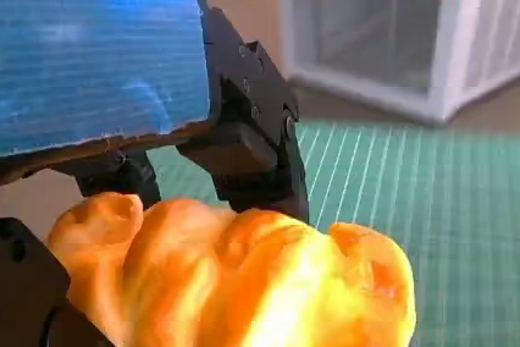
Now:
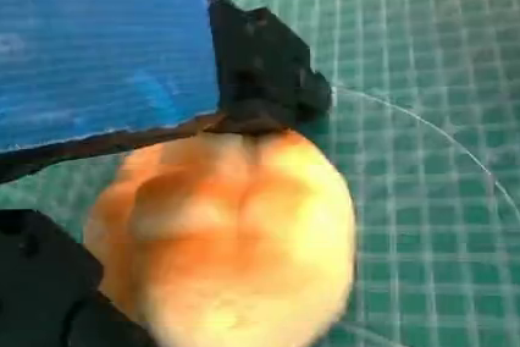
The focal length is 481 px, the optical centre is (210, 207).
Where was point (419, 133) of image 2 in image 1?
out of view
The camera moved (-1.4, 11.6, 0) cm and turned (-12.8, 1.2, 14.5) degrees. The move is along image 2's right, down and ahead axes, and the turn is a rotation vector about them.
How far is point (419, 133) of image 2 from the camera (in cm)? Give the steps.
In image 1: out of view, so can't triangulate
Estimated depth ≈ 16.5 cm
